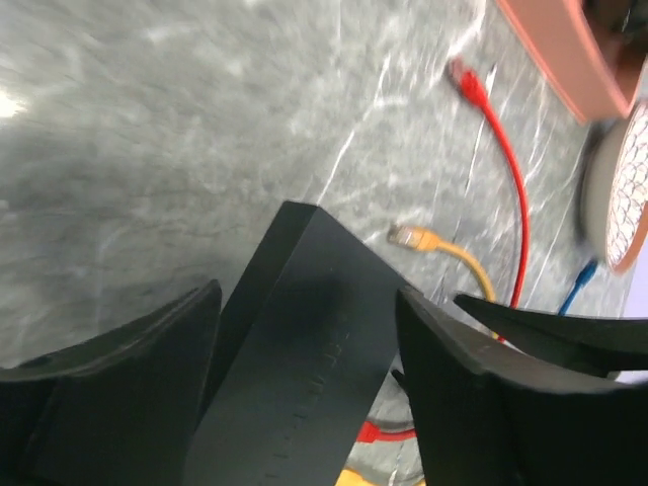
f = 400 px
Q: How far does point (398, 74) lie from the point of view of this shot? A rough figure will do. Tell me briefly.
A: I'd say 22cm.
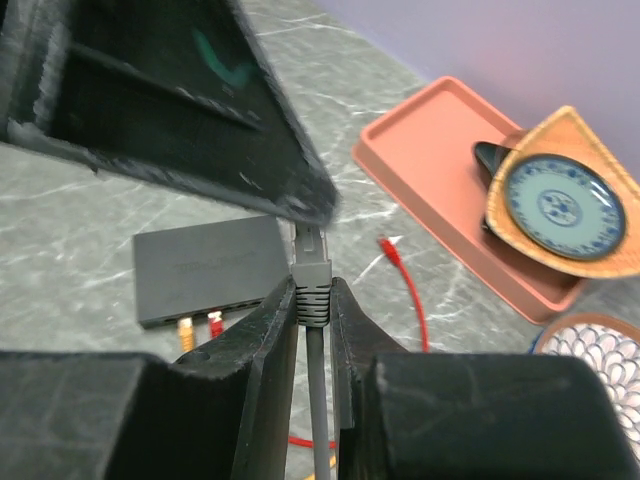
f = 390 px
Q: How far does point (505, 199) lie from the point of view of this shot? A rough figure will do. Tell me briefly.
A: I'd say 47cm.
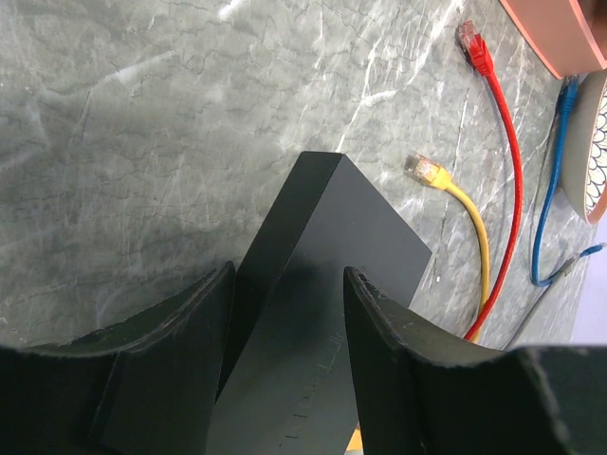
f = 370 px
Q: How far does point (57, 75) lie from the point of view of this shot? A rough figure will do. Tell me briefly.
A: I'd say 10cm.
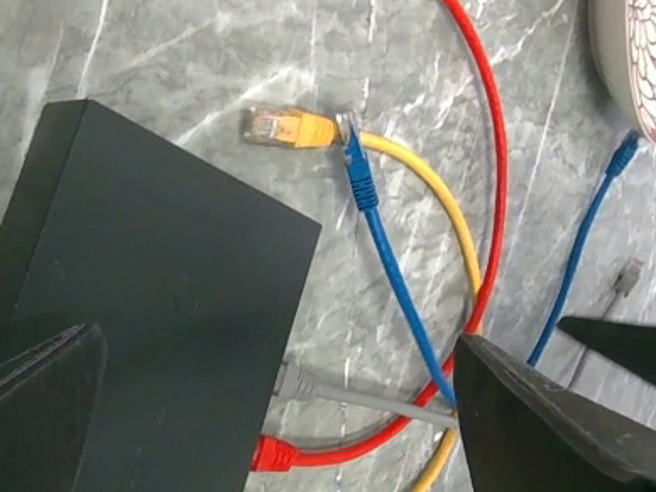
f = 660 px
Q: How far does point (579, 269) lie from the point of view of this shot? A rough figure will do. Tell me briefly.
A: I'd say 49cm.
